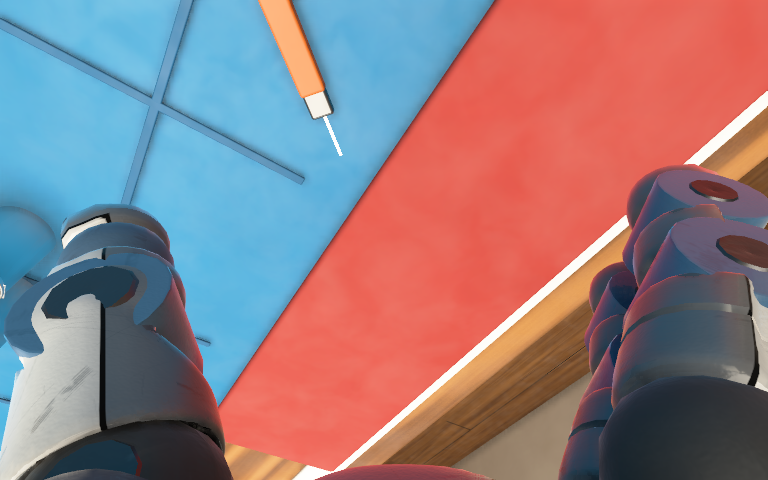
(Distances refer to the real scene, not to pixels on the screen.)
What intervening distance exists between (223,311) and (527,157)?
0.910 feet

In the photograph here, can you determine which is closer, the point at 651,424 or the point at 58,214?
the point at 651,424

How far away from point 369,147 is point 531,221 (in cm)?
12.8

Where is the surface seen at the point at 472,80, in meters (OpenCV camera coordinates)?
(0.052, -0.093, 0.238)

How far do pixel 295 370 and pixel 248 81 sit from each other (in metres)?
0.266

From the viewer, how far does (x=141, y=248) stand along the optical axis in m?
0.094

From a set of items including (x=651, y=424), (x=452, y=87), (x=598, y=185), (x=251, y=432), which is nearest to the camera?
(x=651, y=424)

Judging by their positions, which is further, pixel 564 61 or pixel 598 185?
pixel 598 185

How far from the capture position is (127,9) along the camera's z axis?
0.731 feet

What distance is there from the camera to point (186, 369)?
0.222ft

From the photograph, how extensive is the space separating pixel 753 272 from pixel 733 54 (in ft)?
0.804

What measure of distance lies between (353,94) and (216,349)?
27.5 cm

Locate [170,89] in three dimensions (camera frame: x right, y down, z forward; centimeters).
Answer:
(-13.0, -9.1, 24.8)

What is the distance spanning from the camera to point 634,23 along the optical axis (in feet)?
0.726

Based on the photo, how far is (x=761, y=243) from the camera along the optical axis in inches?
2.70

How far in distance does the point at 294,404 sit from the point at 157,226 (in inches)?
14.39

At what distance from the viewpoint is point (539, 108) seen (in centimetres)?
24.8

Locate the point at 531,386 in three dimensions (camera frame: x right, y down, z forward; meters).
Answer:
(0.625, 0.621, 1.729)

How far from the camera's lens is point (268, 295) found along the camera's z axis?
34.7cm

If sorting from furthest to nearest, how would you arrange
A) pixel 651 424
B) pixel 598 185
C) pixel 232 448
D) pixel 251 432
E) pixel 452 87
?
pixel 232 448
pixel 251 432
pixel 598 185
pixel 452 87
pixel 651 424

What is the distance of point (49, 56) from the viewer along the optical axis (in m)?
0.236

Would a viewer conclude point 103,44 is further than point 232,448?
No

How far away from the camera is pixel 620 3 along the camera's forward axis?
216mm
